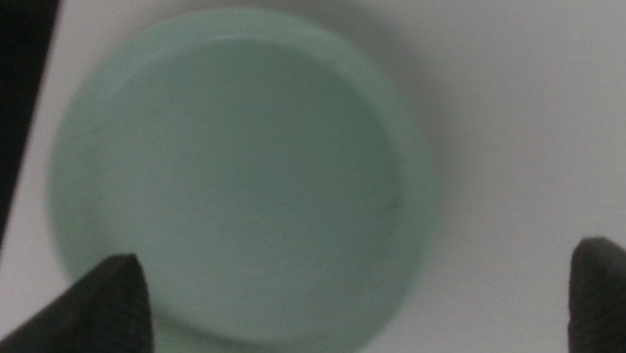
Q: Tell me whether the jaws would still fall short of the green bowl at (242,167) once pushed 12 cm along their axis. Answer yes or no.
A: Yes.
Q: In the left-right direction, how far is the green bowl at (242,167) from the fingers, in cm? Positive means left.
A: 5.4
